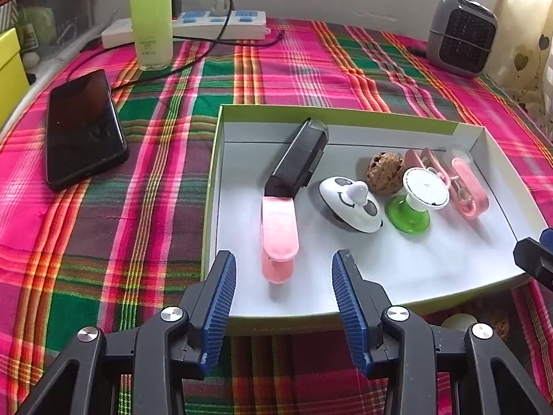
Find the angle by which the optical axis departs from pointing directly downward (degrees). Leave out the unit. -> 37
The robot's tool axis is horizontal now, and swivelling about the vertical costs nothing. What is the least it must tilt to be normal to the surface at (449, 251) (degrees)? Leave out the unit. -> 90
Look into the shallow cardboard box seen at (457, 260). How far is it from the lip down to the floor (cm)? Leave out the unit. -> 3
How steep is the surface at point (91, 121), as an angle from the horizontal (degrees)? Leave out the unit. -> 3
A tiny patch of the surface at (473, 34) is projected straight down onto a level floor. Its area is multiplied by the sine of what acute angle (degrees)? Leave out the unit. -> 4
